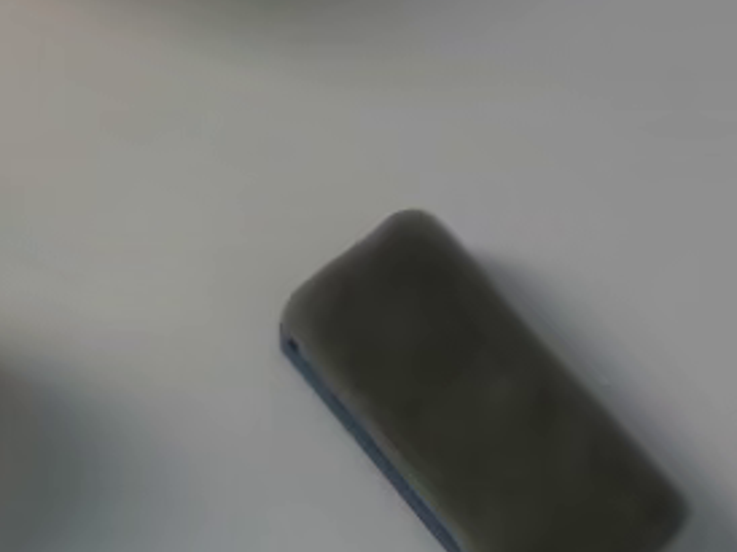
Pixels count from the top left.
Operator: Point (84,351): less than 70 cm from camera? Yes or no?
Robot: yes
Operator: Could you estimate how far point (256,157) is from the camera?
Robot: around 49.1 cm
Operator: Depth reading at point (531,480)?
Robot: around 43.1 cm
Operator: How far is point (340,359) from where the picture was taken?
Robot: around 43.8 cm
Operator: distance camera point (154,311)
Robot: around 46.8 cm
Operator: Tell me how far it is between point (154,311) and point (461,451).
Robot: around 10.0 cm
